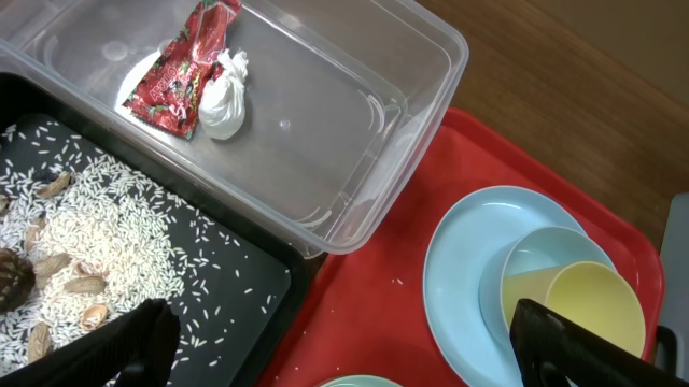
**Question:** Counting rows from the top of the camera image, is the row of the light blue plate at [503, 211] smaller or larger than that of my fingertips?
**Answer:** The row number is smaller for the light blue plate at [503, 211].

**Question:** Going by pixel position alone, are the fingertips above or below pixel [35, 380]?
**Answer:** In the frame, the fingertips are above pixel [35, 380].

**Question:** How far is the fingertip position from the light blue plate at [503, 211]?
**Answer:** My estimate: 28 cm.

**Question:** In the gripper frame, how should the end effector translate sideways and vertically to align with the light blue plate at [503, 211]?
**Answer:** You'd move 15 cm right and 9 cm down.

